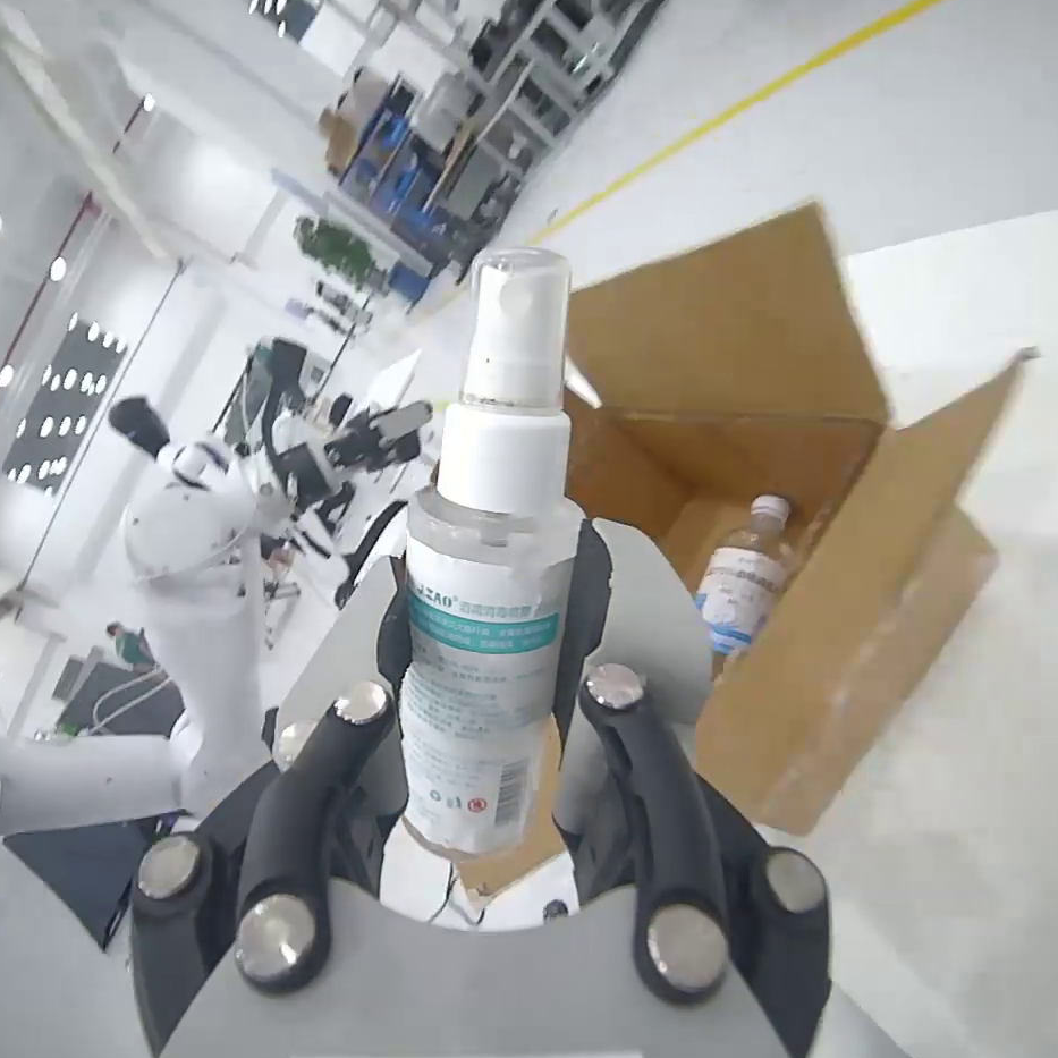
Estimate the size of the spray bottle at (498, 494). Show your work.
Real span: about 13.7 cm
Edge pixels: (441, 851), (538, 250)
Span in pixels = sqrt((538 - 441)^2 + (851 - 250)^2) = 609 px
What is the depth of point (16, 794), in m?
0.483
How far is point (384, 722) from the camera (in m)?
0.084
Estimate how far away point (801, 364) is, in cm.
29.2
